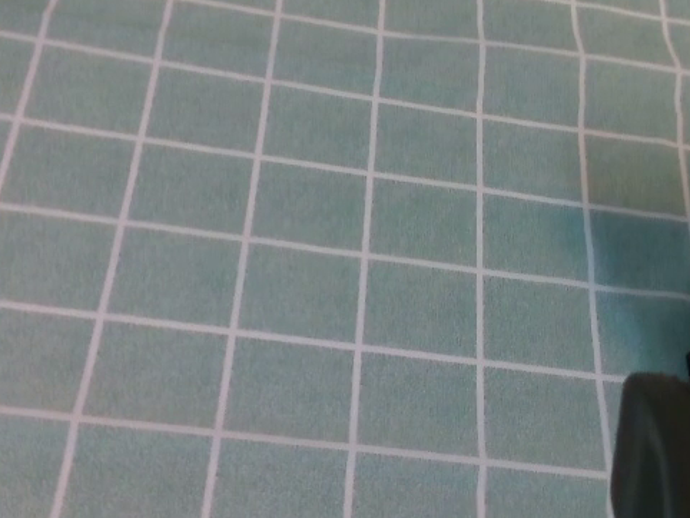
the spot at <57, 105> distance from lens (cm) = 35.8
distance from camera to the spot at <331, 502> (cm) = 29.8
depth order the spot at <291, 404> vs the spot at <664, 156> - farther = spot at <664, 156>
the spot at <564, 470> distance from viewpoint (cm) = 31.5
